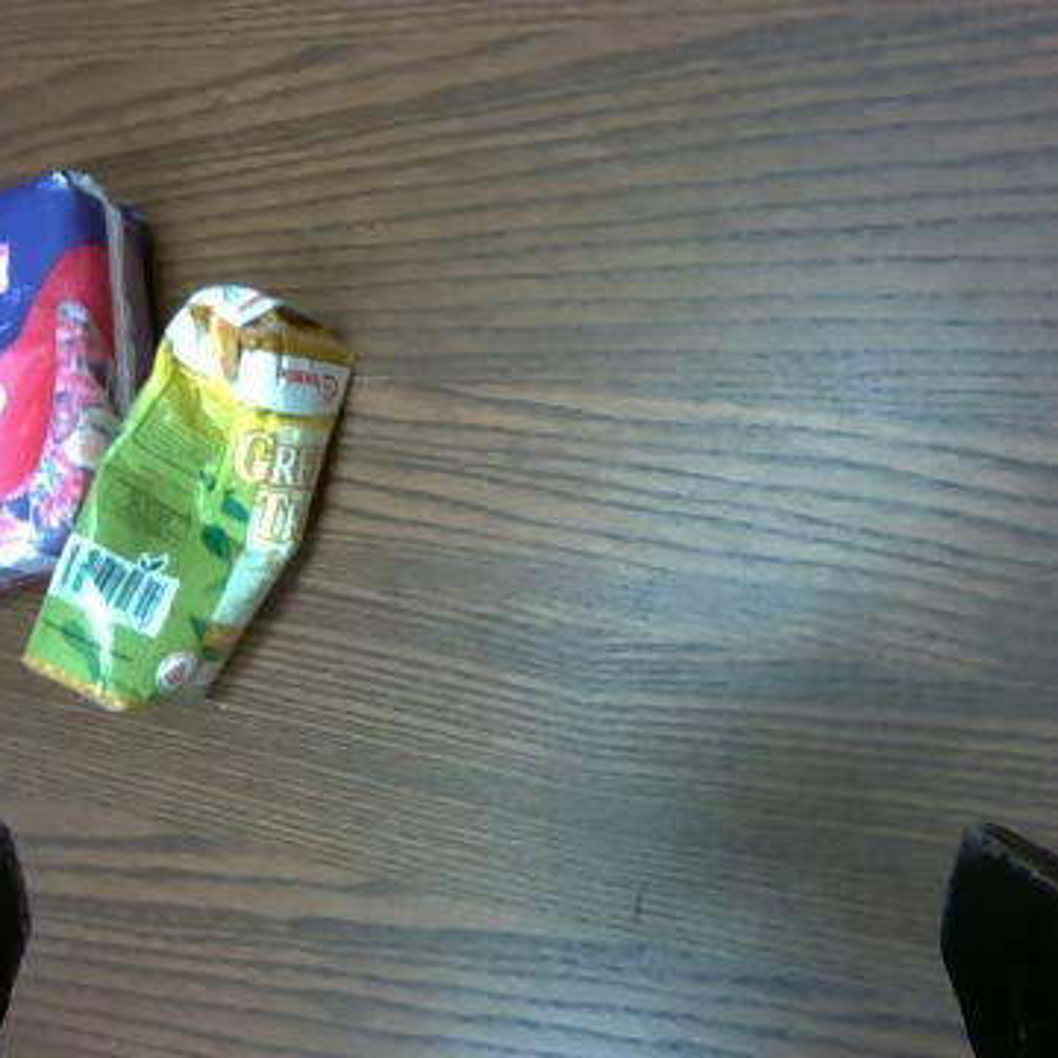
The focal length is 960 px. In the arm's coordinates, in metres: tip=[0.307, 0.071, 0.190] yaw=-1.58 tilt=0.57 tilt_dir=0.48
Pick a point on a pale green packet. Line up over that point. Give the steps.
Pale green packet: at (189, 524)
Going straight down, the gripper lands at: (672, 682)
Gap right in the image ≈ -0.144 m
Gap up in the image ≈ 0.047 m
Image right, in the arm's axes = (cos(yaw), sin(yaw)) = (cos(-1.58), sin(-1.58)) = (-0.009, -1.000)
Image up, in the arm's axes = (-sin(yaw), cos(yaw)) = (1.000, -0.009)
Move = gap right × image right + gap up × image up = -0.144 × (-0.009, -1.000) + 0.047 × (1.000, -0.009) = (0.048, 0.144) m
New position = tip + move = (0.307, 0.071) + (0.048, 0.144) = (0.355, 0.215) m
Distance to move = √(0.048² + 0.144²) = 0.152 m
Lined up before moving (within 0.02 m)? 0.152 ≥ 0.02, so no
